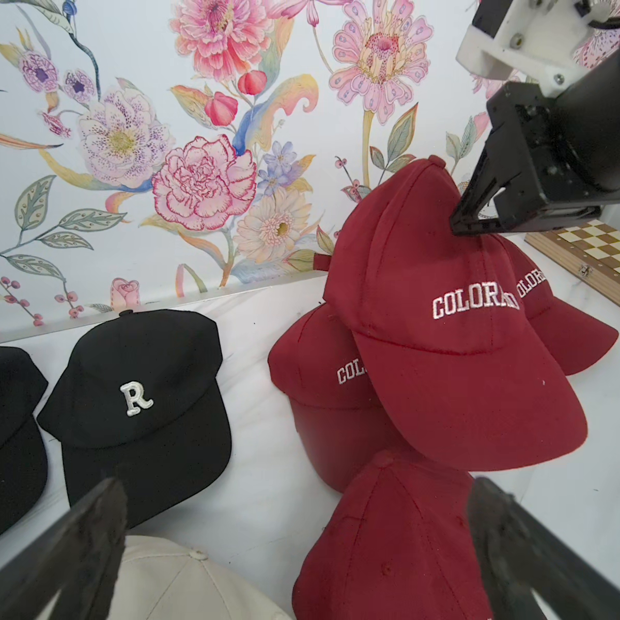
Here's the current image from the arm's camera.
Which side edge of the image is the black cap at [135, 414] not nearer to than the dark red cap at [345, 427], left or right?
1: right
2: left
1
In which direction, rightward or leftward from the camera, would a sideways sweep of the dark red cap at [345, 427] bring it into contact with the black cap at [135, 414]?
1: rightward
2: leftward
2
